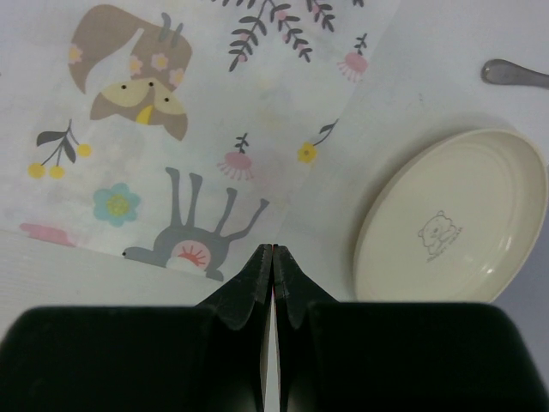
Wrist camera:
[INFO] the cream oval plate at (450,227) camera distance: 31 centimetres.
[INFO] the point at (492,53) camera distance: 25 centimetres.
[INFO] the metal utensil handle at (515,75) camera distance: 26 centimetres.
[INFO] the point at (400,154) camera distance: 26 centimetres.
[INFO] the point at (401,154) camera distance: 26 centimetres.
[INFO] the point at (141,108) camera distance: 18 centimetres.
